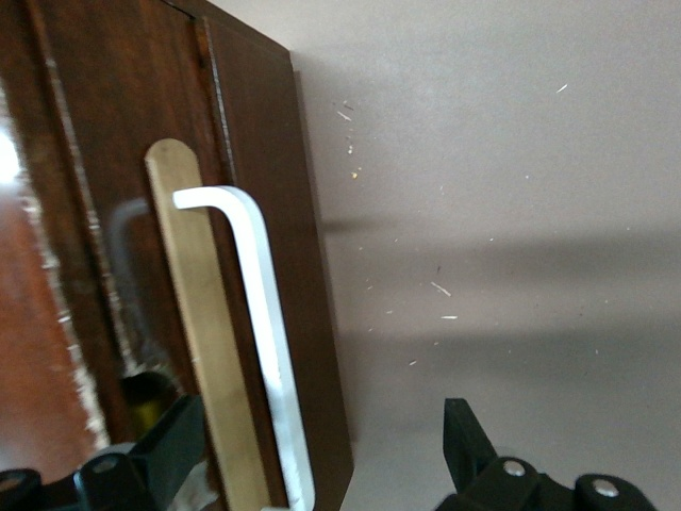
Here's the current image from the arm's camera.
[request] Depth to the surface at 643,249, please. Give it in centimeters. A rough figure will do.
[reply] 26 centimeters.
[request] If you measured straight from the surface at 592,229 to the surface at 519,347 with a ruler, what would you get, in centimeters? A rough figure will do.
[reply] 9 centimeters.
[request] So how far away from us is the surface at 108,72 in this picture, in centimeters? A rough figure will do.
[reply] 14 centimeters.
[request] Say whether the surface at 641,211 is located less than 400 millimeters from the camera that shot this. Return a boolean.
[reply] True
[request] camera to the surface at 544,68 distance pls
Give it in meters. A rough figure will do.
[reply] 0.25 meters.
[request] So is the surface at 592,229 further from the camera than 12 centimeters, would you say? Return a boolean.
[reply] True
